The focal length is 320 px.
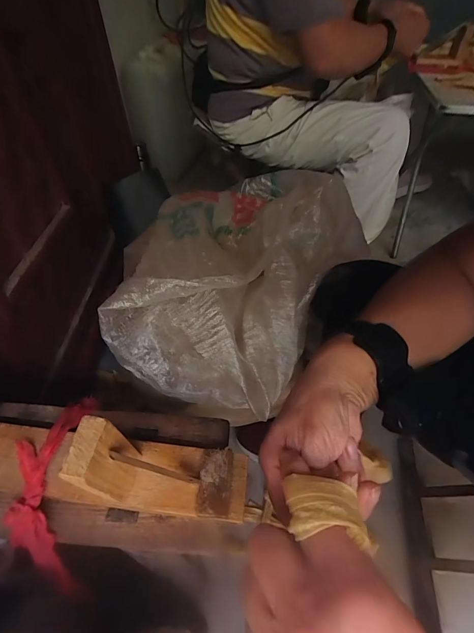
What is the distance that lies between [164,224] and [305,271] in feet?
0.732

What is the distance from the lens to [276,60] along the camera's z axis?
2.574 feet

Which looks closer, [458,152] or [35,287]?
[35,287]

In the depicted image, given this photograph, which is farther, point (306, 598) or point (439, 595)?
point (439, 595)

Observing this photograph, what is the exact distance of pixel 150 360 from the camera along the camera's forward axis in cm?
42.8

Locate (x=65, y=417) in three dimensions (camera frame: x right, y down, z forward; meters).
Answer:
(-0.189, 0.112, 0.351)

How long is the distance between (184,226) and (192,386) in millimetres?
234

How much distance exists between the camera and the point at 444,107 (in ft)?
2.199

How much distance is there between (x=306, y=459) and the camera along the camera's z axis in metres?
0.207

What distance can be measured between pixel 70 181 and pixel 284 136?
1.787ft

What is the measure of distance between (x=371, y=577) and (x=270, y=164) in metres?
0.986

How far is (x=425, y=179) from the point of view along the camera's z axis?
4.593ft

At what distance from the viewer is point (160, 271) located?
42.3 cm

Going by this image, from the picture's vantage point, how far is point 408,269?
329mm

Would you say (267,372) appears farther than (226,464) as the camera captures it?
Yes

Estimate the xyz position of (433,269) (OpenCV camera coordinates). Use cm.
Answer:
(19.0, -4.5, 31.0)

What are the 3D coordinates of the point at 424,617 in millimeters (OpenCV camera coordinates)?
(302, 483, 505)

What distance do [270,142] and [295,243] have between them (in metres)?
0.542

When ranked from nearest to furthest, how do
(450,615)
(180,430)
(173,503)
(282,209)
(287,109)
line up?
1. (173,503)
2. (180,430)
3. (282,209)
4. (450,615)
5. (287,109)

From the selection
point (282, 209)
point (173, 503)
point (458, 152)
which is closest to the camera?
point (173, 503)

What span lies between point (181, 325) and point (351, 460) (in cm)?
26.1

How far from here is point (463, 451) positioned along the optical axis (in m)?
0.376

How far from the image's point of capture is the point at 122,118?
1.038 metres
